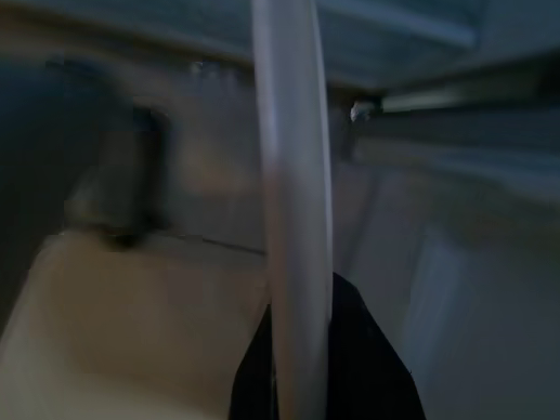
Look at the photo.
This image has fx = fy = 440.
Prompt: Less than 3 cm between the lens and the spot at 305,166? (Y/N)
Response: N

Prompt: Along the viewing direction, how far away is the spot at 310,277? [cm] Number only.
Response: 6.5

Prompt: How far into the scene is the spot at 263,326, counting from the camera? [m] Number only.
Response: 0.072

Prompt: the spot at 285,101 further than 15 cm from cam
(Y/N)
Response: N

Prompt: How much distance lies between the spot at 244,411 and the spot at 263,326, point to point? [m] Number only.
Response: 0.013

